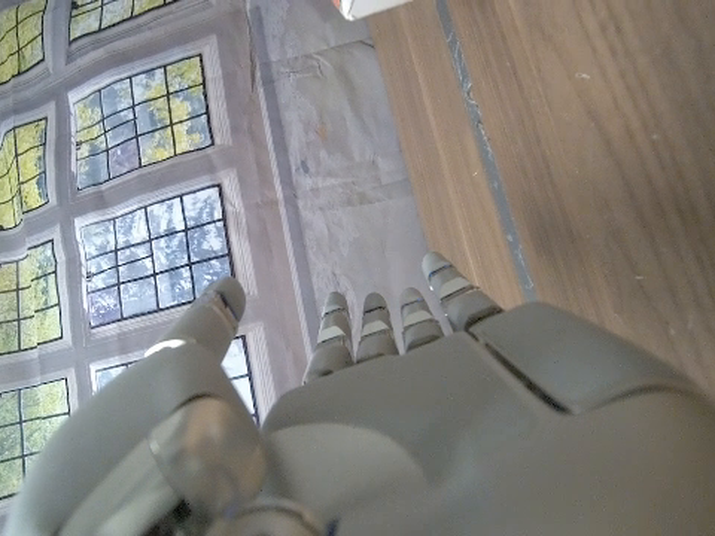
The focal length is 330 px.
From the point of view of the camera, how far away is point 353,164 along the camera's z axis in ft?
1.762

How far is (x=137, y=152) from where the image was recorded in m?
0.545

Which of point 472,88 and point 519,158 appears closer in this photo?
point 519,158

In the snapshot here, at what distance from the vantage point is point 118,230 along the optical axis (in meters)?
0.530

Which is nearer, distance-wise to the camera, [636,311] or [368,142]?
[636,311]

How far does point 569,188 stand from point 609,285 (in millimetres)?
48

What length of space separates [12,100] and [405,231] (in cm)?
82.5

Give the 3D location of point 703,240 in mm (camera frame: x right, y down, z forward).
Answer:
(116, -8, 127)

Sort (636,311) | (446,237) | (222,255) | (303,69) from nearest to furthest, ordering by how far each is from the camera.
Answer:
(636,311) → (446,237) → (222,255) → (303,69)

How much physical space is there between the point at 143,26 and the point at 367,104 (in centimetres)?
44.7

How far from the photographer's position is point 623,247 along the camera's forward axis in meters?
0.161

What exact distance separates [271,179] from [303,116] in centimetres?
11.0

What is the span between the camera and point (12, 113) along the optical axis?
0.603 metres

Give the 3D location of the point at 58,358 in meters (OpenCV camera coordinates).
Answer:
(-0.523, 0.145, 0.520)

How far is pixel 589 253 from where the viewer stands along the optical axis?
0.183m

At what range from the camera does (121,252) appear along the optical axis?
52.3 centimetres

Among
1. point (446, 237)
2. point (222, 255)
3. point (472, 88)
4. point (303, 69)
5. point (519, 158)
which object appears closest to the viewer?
point (519, 158)

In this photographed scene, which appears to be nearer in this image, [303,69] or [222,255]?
[222,255]

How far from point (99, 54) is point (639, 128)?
0.811 meters

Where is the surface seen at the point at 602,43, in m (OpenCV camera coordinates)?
(0.096, -0.082, 0.147)

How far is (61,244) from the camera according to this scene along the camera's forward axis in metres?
0.540

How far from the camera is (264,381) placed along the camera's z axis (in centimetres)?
48.3

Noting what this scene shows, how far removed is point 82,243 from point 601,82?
0.700 meters
